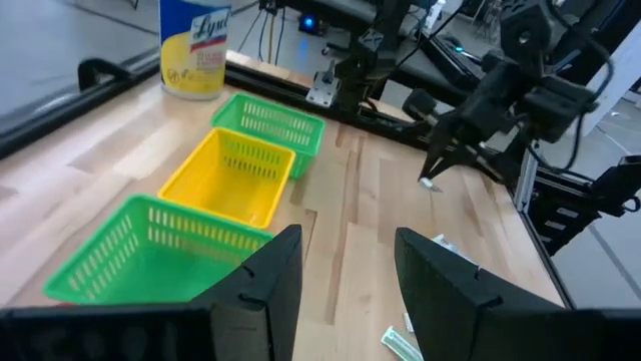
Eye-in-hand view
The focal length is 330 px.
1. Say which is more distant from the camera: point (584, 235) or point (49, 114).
Of the pair point (584, 235) and point (49, 114), the one farther out is point (584, 235).
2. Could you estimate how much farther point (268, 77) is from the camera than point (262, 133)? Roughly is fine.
The range offset of point (268, 77) beyond point (262, 133) is 0.15 m.
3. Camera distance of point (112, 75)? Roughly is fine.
From where the picture was taken, point (112, 75) is about 0.52 m away.
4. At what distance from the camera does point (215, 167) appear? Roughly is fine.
The photo places point (215, 167) at a depth of 0.44 m.
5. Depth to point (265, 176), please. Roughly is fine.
Judging by eye, point (265, 176) is 0.46 m from the camera.
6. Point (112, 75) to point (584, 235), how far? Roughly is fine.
Measured point to point, point (112, 75) and point (584, 235) are 2.92 m apart.
